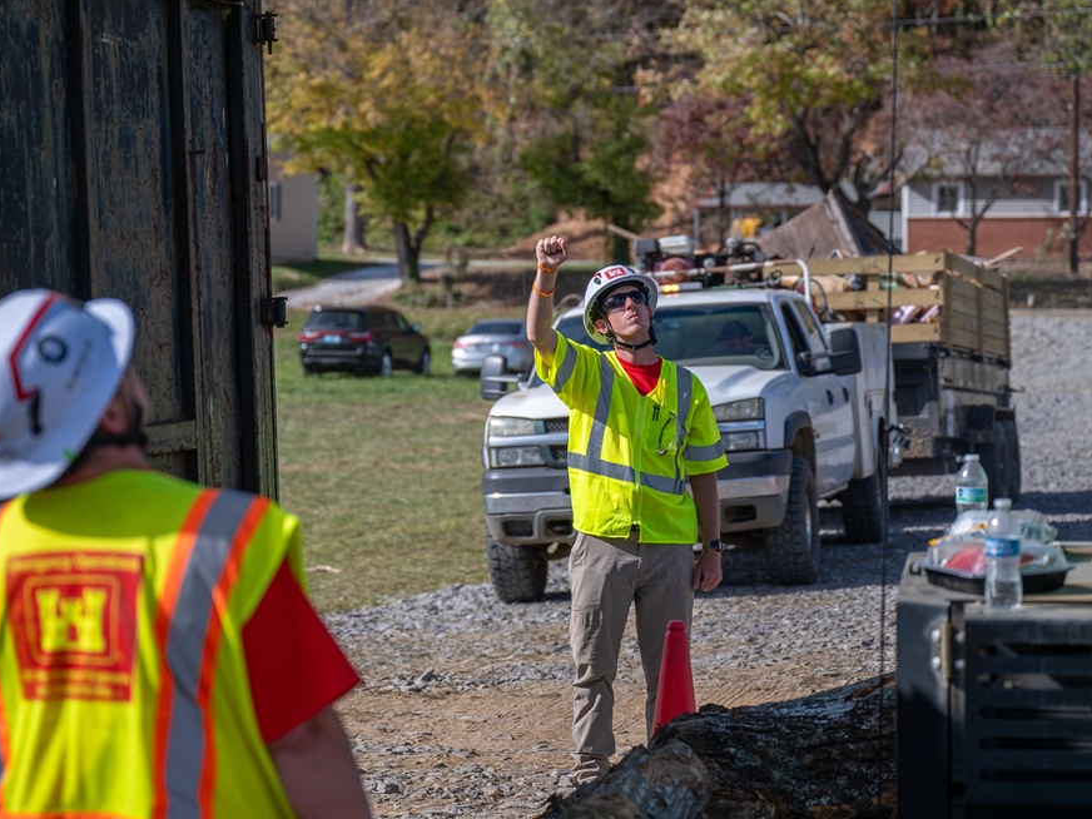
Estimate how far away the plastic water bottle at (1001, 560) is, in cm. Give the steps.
Endpoints: (1003, 498), (1003, 607)
Real span ≈ 23.7 cm
Apparent span = 607 − 498 = 109 px
Focal length ≈ 4030 px
Distance = focal length × real span ÷ apparent span = 4030 × 23.7 ÷ 109 = 876.2 cm
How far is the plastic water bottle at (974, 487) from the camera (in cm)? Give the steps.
Endpoints: (970, 453), (974, 511)
Real span ≈ 14.0 cm
Apparent span = √((974 − 970)² + (511 − 453)²) = 58 px
Distance = focal length × real span ÷ apparent span = 4030 × 14.0 ÷ 58 = 972.8 cm
